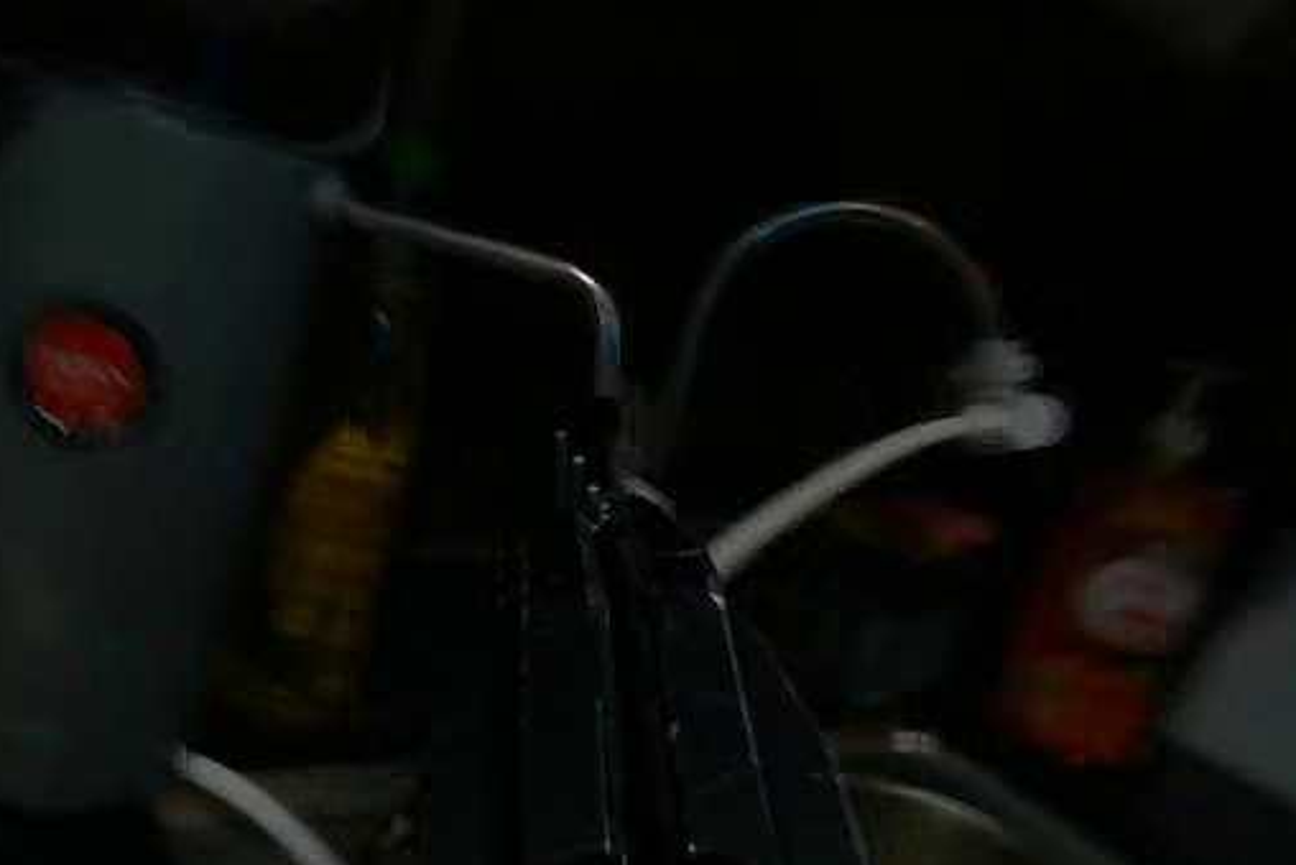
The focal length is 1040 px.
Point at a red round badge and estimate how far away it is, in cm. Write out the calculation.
Pixel: (85, 366)
Edge pixels: (86, 312), (86, 440)
Span in the image = 440 - 312 = 128 px
Actual span ≈ 4.0 cm
Distance = focal length × actual span / span in the image = 1040 × 4.0 / 128 = 32.5 cm
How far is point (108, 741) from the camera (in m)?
0.361
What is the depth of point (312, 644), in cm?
46.1
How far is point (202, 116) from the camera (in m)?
0.319
